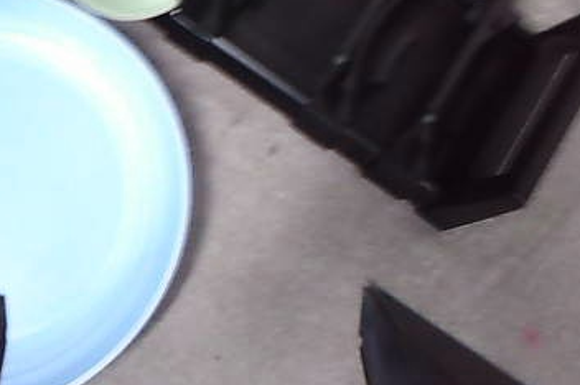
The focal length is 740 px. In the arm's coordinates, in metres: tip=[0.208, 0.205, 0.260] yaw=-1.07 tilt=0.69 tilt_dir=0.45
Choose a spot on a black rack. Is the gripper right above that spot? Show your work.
Black rack: pixel (412, 73)
Spot straight below the gripper: (155, 357)
Offset right in the picture ≈ 0.132 m
Offset up in the picture ≈ 0.147 m
Picture right, in the arm's axes = (cos(yaw), sin(yaw)) = (cos(-1.07), sin(-1.07)) = (0.480, -0.877)
Picture up, in the arm's axes = (-sin(yaw), cos(yaw)) = (0.877, 0.480)
Move = offset right × picture right + offset up × picture up = 0.132 × (0.480, -0.877) + 0.147 × (0.877, 0.480) = (0.192, -0.045) m
New position = tip + move = (0.208, 0.205) + (0.192, -0.045) = (0.400, 0.160) m
Distance to move = √(0.192² + (-0.045)²) = 0.197 m
Lined up (within 0.02 m)? 0.197 ≥ 0.02, so no
